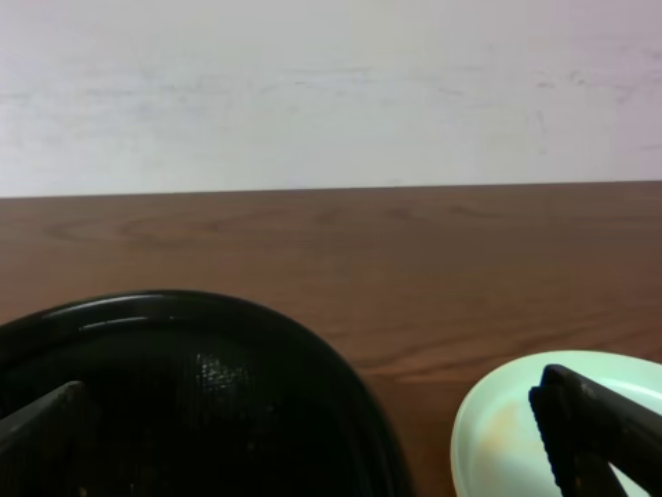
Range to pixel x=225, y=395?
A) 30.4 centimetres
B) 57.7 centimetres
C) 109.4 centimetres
A)
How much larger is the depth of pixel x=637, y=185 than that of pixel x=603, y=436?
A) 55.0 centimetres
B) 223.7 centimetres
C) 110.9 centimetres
A)
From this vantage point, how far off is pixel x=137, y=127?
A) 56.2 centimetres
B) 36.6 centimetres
A)
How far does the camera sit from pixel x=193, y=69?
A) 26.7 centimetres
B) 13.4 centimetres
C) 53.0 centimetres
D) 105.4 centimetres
C)
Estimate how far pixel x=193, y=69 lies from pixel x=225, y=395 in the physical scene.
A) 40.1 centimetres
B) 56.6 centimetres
A)
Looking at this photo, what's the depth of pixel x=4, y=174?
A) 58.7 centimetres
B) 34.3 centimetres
A)
